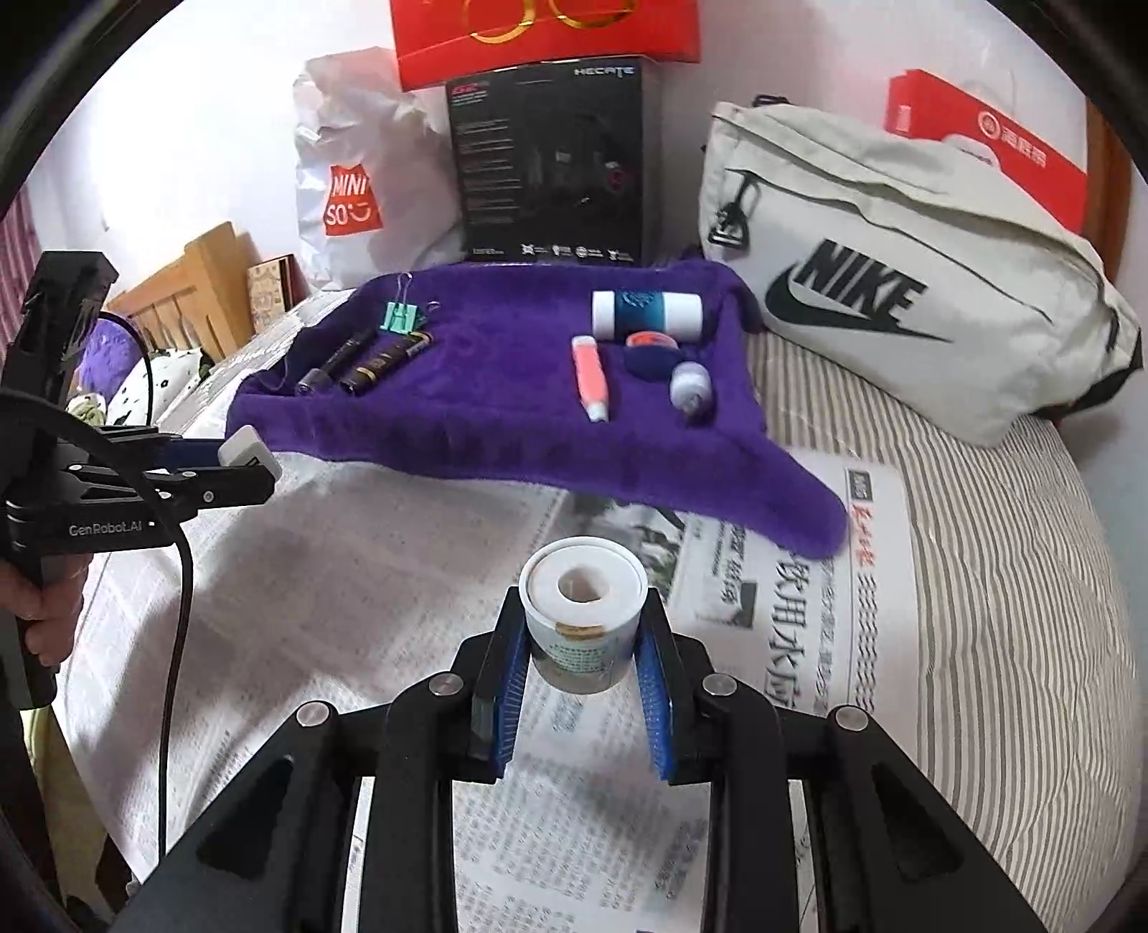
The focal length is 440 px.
Reading the image line by line, starting at the top like a page of text, which of the roll at pixel <583, 588> or the pink pen at pixel <587, 364> comes earlier?
A: the roll
B: the pink pen
B
Would the white cap at pixel <603, 299> need a longer hook than the roll at pixel <583, 588> to pull it in to the camera?
A: no
B: yes
B
